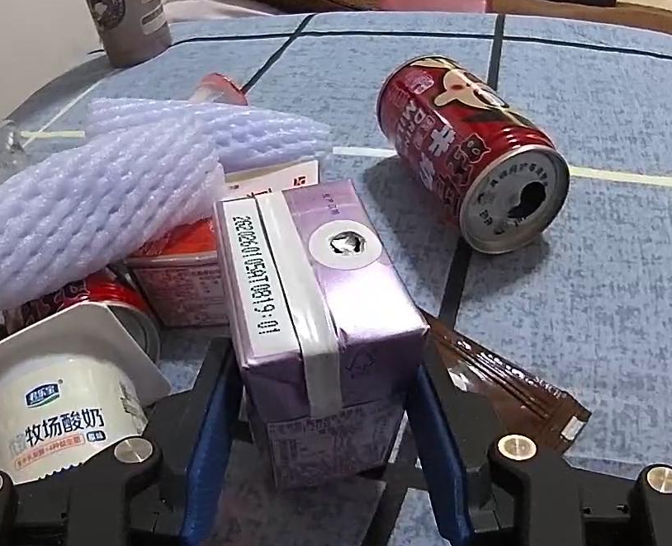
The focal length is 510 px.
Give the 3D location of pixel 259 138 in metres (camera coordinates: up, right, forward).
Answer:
(0.058, -0.033, 0.212)

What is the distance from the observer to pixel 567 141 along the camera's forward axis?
23.4 cm

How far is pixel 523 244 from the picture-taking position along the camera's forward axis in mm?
192

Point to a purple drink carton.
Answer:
(320,308)

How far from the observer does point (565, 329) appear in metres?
0.164

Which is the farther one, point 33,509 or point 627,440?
point 627,440

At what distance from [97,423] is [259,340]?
58mm

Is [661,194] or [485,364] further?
[661,194]

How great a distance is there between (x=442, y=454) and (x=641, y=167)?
0.200 m

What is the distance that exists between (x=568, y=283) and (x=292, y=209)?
11.6 centimetres

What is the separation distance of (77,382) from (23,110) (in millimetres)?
387

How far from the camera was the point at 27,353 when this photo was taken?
0.399 ft

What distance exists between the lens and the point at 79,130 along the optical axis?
0.329 metres

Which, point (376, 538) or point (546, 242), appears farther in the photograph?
point (546, 242)

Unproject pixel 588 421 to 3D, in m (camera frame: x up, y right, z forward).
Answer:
(-0.047, 0.078, 0.140)

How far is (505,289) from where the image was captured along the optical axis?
0.596 feet

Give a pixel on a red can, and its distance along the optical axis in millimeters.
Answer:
(472,152), 169 millimeters

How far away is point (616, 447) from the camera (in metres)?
0.132

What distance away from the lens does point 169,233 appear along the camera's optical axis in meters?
0.172
